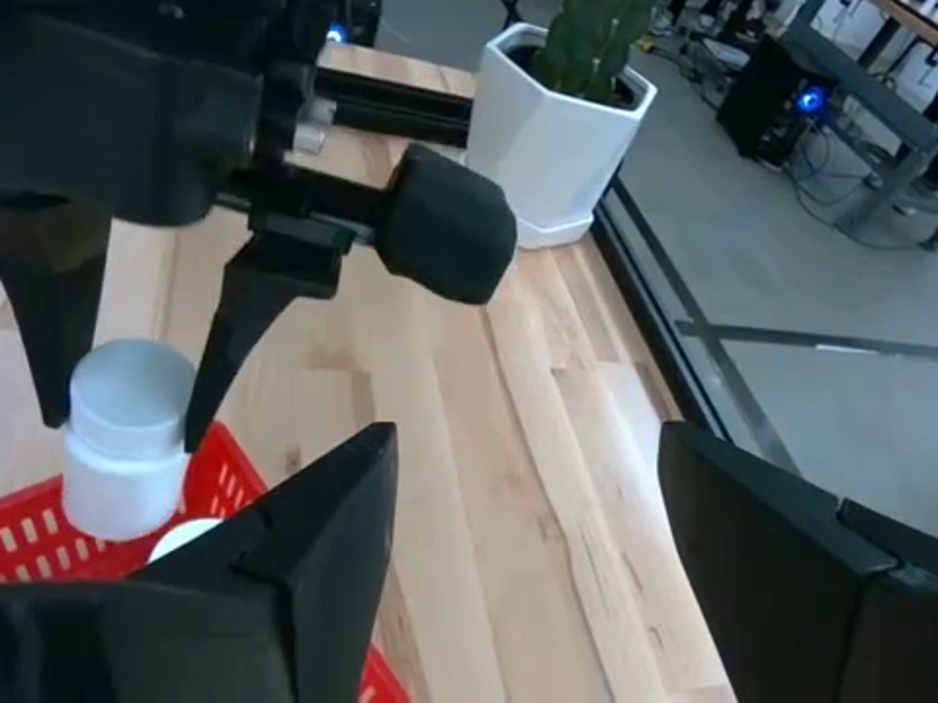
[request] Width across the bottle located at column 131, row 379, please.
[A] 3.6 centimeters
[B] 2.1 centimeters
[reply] [A]
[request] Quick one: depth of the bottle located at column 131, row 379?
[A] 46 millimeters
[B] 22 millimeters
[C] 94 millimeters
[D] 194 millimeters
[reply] [D]
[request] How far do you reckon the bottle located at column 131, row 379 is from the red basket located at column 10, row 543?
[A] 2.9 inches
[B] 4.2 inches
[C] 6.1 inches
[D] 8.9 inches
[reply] [B]
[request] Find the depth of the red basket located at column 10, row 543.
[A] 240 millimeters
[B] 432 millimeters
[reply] [A]
